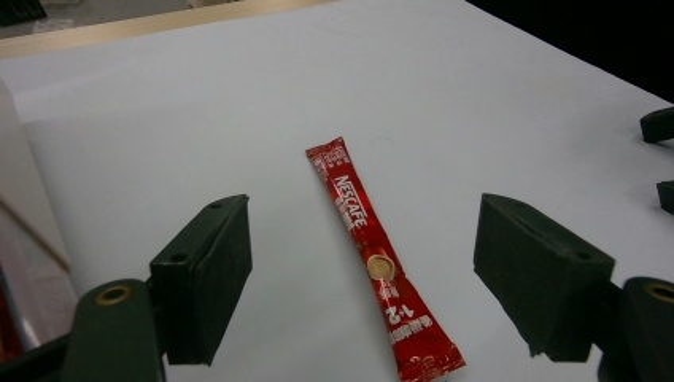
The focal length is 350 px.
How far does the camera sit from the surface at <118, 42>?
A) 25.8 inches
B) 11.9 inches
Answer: B)
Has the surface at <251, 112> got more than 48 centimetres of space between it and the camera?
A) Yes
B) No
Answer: B)
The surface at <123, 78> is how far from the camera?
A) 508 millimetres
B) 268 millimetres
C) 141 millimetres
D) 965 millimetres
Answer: B)
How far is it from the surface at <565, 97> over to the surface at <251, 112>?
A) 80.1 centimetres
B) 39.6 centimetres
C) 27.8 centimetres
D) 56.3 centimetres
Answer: C)
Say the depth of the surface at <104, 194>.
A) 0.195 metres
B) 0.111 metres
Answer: A)
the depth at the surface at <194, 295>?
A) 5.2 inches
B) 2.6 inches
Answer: B)
